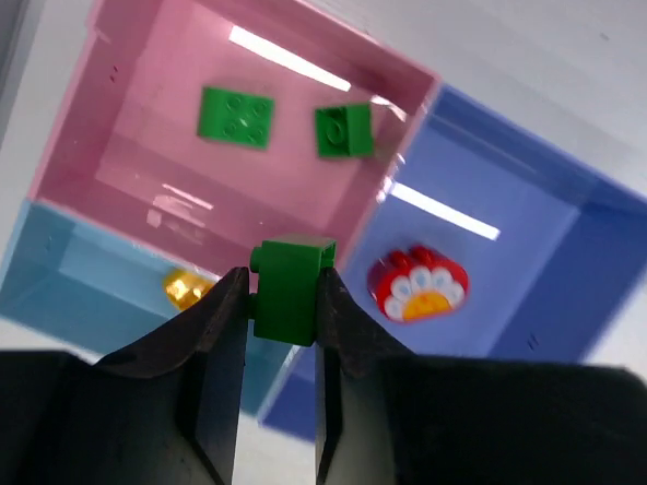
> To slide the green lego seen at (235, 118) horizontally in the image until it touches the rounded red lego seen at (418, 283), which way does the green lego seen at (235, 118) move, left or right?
right
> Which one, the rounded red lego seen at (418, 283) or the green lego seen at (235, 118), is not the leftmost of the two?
the rounded red lego
